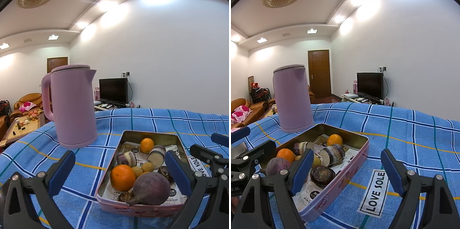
Q1. Distance of the small orange at x=146, y=145 relative to the pink rectangular metal tin at x=138, y=209, in centimetres? No need to be exact.
A1. 16 centimeters

Q2. how much farther is the large orange at x=122, y=178 compared to the big purple bulb-shaped root at x=150, y=188
Answer in centimetres. No need to be exact.
A2. 4 centimeters

Q3. Give me the depth of the spot at pixel x=130, y=69. Answer in centimetres. No need to be exact.
A3. 174 centimeters

Q4. the depth at the tall pink electric kettle at x=73, y=105, in centimetres? No need to be exact.
A4. 26 centimeters

Q5. Which lies at a shorter distance from the camera: the pink rectangular metal tin at x=138, y=209 or the small orange at x=146, y=145?
A5. The pink rectangular metal tin

Q6. Depth of the spot at pixel x=199, y=68 minus depth of the spot at pixel x=50, y=157, in centimetres? No need to be exact.
A6. 69 centimeters

Q7. Can you tell how far the spot at pixel x=132, y=78 is from the camera, in centimetres? No need to be exact.
A7. 176 centimeters

